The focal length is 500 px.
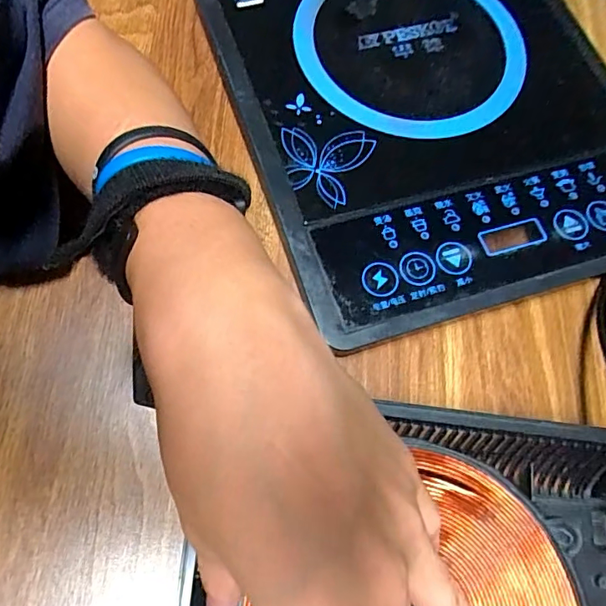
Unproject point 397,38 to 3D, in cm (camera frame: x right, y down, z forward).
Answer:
(6.8, -19.5, 38.9)

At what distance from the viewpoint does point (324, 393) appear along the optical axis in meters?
0.15

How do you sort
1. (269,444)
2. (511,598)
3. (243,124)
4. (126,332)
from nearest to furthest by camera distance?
(269,444), (511,598), (126,332), (243,124)

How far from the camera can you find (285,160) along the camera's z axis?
0.34 m

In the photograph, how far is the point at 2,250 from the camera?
0.874 feet

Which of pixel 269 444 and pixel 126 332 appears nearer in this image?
pixel 269 444

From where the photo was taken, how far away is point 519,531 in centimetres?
24.8

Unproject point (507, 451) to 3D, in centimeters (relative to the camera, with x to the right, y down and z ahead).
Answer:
(10.7, 7.9, 27.3)

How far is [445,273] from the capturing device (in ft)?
1.06

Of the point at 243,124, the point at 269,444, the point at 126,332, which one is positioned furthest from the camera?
the point at 243,124

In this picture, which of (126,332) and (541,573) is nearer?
(541,573)

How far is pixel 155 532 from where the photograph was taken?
266 mm

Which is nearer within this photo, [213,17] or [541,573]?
[541,573]

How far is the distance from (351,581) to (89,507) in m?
0.18

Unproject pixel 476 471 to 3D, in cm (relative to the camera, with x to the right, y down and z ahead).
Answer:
(8.4, 8.3, 25.3)

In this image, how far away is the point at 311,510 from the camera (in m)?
0.14

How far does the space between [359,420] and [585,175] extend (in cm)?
29.7

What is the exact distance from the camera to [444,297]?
31.7cm

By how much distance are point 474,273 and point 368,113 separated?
0.13m

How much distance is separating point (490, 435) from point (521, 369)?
83 millimetres

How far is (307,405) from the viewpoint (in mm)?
150

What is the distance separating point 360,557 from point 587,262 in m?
0.27

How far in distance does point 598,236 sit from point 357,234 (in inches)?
6.29
